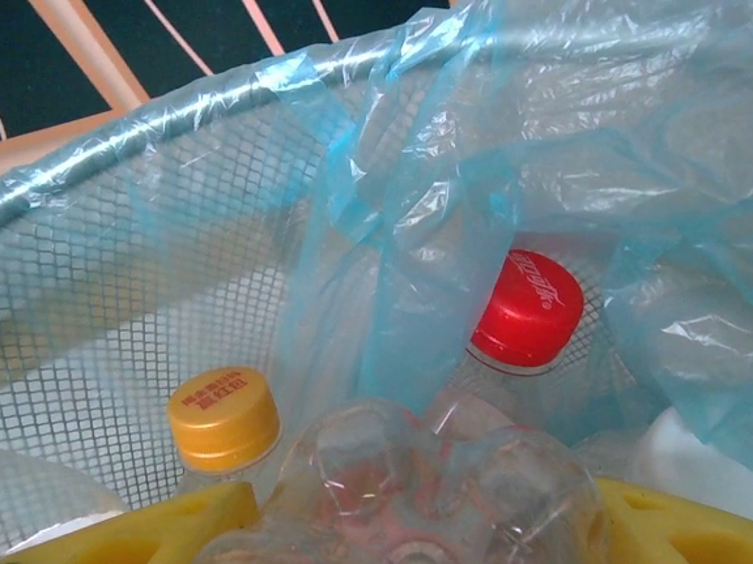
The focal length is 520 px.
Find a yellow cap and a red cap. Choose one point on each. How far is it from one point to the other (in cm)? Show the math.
Yellow cap: at (222, 415), depth: about 14.1 cm
Red cap: at (526, 307), depth: about 12.5 cm
Offset in the image plane: about 8.4 cm
Depth offset = 14.1 - 12.5 = 1.6 cm
Total distance = sqrt(offset in the image plane^2 + depth offset^2) = sqrt(8.4^2 + 1.6^2) = 8.6 cm
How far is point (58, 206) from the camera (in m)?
0.122
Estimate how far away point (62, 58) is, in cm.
48.0
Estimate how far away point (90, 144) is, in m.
0.121
